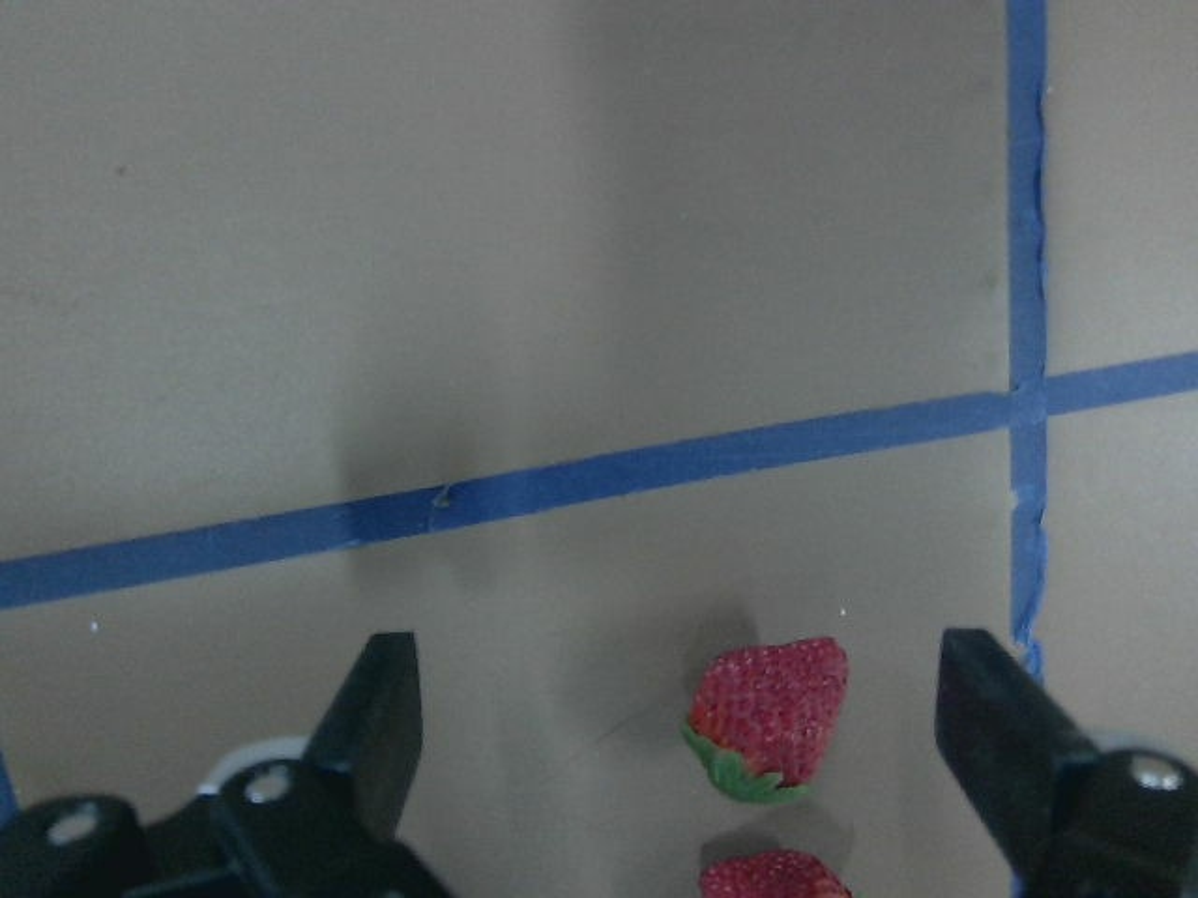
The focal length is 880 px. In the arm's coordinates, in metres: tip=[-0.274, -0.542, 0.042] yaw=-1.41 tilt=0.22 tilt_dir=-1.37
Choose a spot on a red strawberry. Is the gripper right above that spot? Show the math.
Red strawberry: at (768, 700)
Spot straight below the gripper: (630, 585)
Error right in the picture ≈ 0.023 m
Error up in the picture ≈ -0.019 m
Picture right, in the arm's axes = (cos(yaw), sin(yaw)) = (cos(-1.41), sin(-1.41)) = (0.160, -0.987)
Picture up, in the arm's axes = (-sin(yaw), cos(yaw)) = (0.987, 0.160)
Move = error right * picture right + error up * picture up = 0.023 * (0.160, -0.987) + (-0.019) * (0.987, 0.160) = (-0.015, -0.026) m
Target = tip + move = (-0.274, -0.542) + (-0.015, -0.026) = (-0.289, -0.568) m
Distance to move = sqrt((-0.015)^2 + (-0.026)^2) = 0.030 m
Lined up (within 0.02 m)? 0.030 >= 0.02, so no
